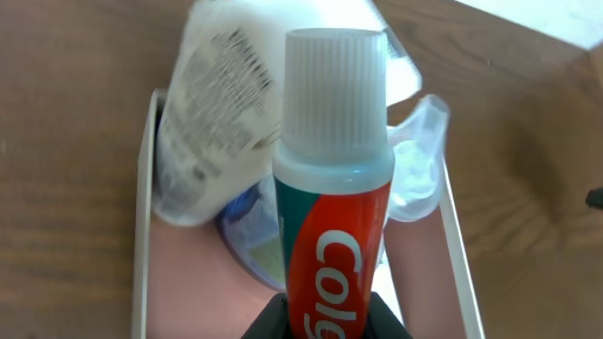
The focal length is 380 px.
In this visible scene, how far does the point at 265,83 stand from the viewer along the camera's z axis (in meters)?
0.121

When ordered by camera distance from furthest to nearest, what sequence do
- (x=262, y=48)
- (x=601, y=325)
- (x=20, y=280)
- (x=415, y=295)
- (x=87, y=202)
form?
(x=601, y=325) > (x=415, y=295) > (x=87, y=202) > (x=20, y=280) > (x=262, y=48)

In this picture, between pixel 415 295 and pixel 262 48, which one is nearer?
pixel 262 48

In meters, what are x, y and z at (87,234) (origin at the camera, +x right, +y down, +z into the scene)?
(-0.130, 0.039, 0.235)

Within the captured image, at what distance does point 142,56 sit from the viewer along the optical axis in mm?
291

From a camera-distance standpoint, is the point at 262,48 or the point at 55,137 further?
the point at 55,137

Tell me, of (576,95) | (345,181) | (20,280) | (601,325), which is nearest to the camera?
(345,181)

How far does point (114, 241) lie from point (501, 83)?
0.500 meters

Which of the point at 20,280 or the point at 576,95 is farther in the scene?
the point at 576,95

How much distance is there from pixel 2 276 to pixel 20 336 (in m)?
0.034

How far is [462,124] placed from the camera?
1.442ft

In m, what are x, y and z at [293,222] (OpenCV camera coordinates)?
(-0.001, 0.009, 0.063)

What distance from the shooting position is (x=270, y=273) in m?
0.240

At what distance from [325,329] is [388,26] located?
1.407 ft

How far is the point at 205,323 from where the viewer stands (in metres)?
0.242

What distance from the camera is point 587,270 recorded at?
45.1 cm

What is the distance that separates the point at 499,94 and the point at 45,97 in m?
0.497

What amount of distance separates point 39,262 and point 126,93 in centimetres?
12.3

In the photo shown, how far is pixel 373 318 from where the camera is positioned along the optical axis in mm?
71

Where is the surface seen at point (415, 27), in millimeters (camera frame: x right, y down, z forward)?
(140, -174, 463)

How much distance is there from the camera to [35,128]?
9.58 inches

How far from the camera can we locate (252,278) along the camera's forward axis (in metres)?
0.264

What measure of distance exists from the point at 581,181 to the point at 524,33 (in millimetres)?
250
